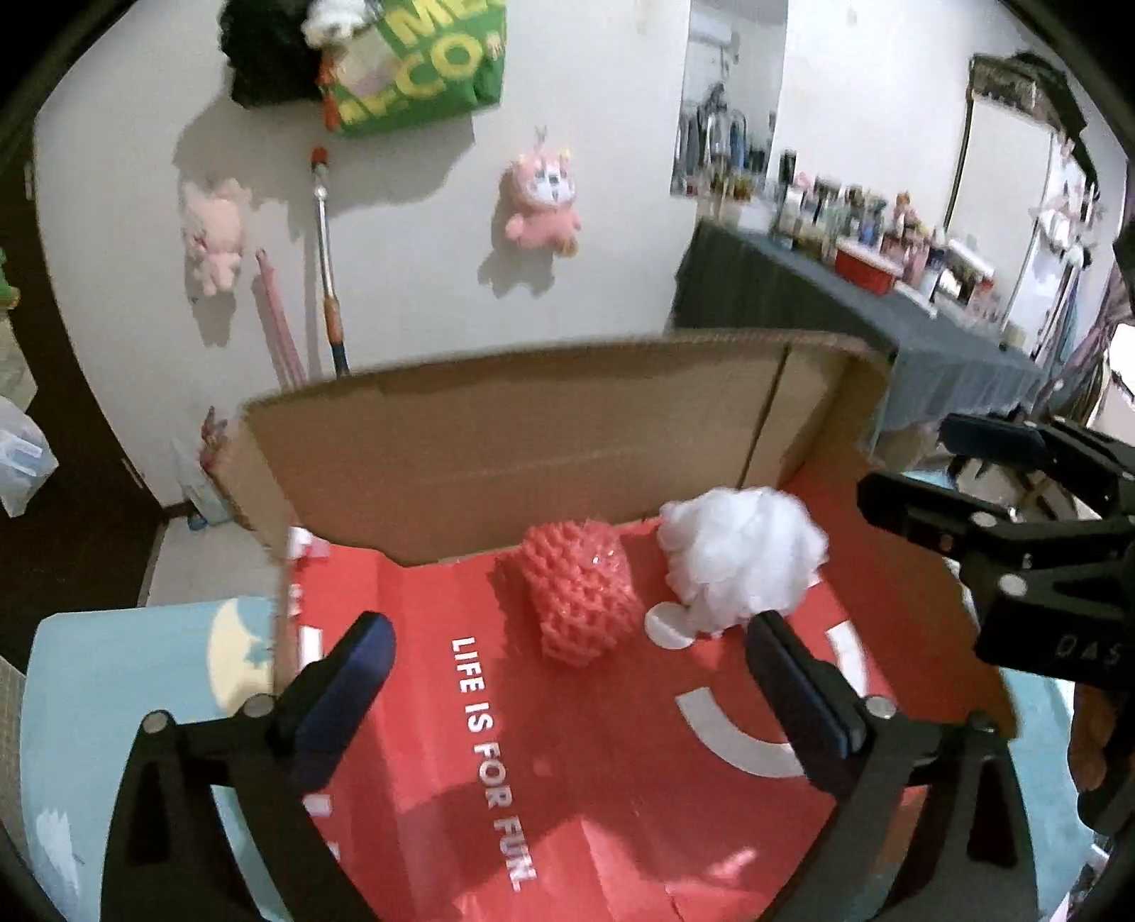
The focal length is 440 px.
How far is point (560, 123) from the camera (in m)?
0.70
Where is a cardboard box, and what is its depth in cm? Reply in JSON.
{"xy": [427, 465], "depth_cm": 23.1}
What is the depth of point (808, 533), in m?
0.23
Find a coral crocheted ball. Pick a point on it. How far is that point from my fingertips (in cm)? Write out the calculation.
Where the fingertips would meet: at (567, 605), depth ≈ 13.1 cm
Coral crocheted ball: at (577, 571), depth ≈ 21.7 cm
Ahead = object depth - fingertip depth = 21.7 - 13.1 = 8.6 cm
Right of the fingertips ≈ 0.4 cm
Down from the fingertips ≈ 0.5 cm
Total distance = √(ahead² + right² + down²) = √(8.6² + 0.4² + 0.5²) = 8.6 cm
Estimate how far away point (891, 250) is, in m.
0.74
